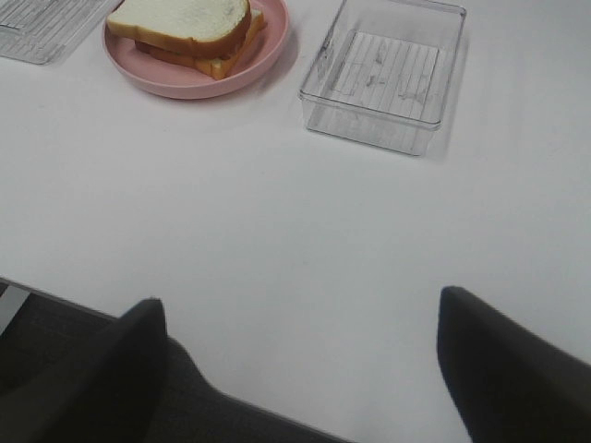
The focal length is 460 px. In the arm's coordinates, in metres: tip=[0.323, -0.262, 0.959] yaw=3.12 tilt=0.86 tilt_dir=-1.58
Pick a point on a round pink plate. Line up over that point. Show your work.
Round pink plate: pixel (159, 77)
Where the gripper would land: (291, 406)
Error right in the image ≈ -0.144 m
Error up in the image ≈ 0.331 m
Image right, in the arm's axes = (cos(yaw), sin(yaw)) = (cos(3.12), sin(3.12)) = (-1.000, 0.022)
Image up, in the arm's axes = (-sin(yaw), cos(yaw)) = (-0.022, -1.000)
Move = error right · image right + error up · image up = -0.144 · (-1.000, 0.022) + 0.331 · (-0.022, -1.000) = (0.137, -0.334) m
Target = tip + move = (0.323, -0.262) + (0.137, -0.334) = (0.460, -0.596) m
Length of the move = √(0.137² + (-0.334)²) = 0.361 m
Lined up before moving (within 0.02 m)? 0.361 ≥ 0.02, so no
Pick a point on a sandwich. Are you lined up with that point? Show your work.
Sandwich: pixel (204, 36)
Where the gripper would land: (291, 406)
Error right in the image ≈ -0.088 m
Error up in the image ≈ 0.342 m
Image right, in the arm's axes = (cos(yaw), sin(yaw)) = (cos(3.12), sin(3.12)) = (-1.000, 0.022)
Image up, in the arm's axes = (-sin(yaw), cos(yaw)) = (-0.022, -1.000)
Move = error right · image right + error up · image up = -0.088 · (-1.000, 0.022) + 0.342 · (-0.022, -1.000) = (0.080, -0.344) m
Target = tip + move = (0.323, -0.262) + (0.080, -0.344) = (0.403, -0.606) m
Length of the move = √(0.080² + (-0.344)²) = 0.353 m
Lined up (within 0.02 m)? 0.353 ≥ 0.02, so no
